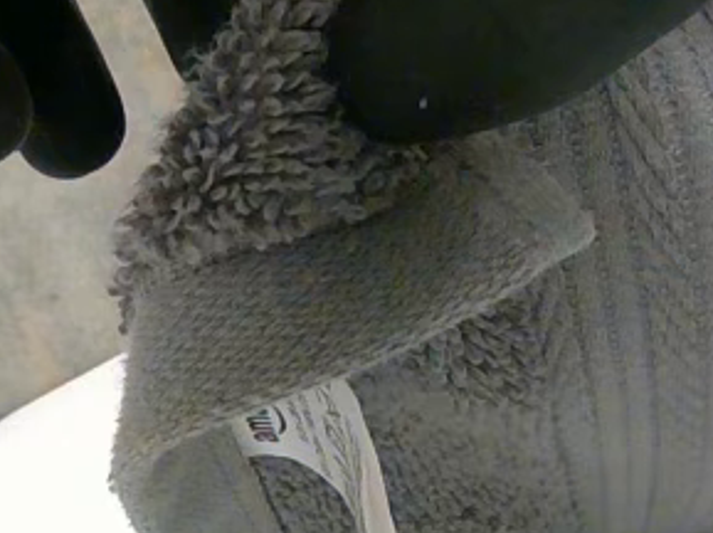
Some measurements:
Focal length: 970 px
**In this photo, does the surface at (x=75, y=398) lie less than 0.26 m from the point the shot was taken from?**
Nope

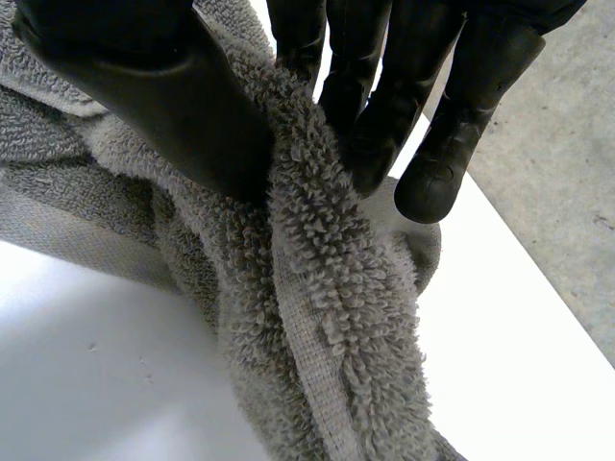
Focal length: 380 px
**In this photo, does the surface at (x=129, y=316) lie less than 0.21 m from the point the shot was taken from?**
Yep

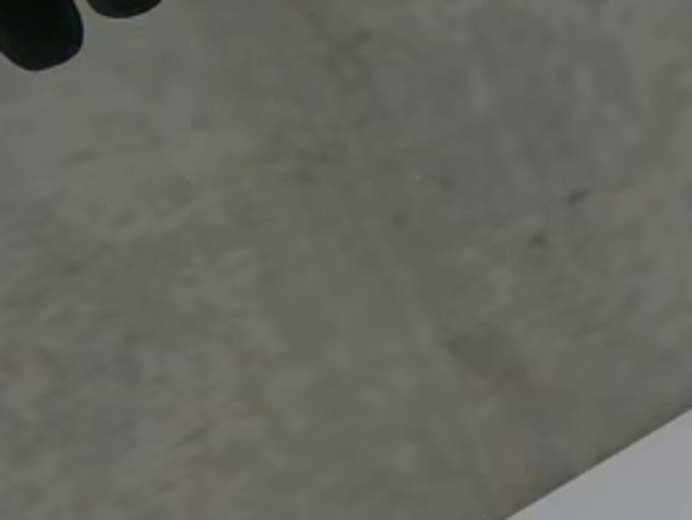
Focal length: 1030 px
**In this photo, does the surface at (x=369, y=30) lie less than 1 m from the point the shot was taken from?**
Yep

